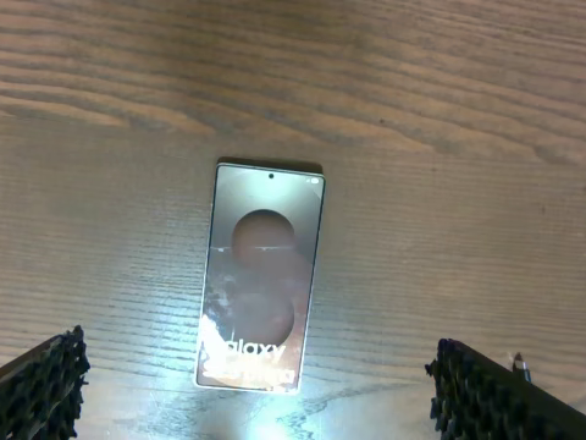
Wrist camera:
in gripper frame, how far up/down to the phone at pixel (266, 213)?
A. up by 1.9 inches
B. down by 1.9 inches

B. down by 1.9 inches

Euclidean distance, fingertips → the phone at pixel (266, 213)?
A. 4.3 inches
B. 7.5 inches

B. 7.5 inches

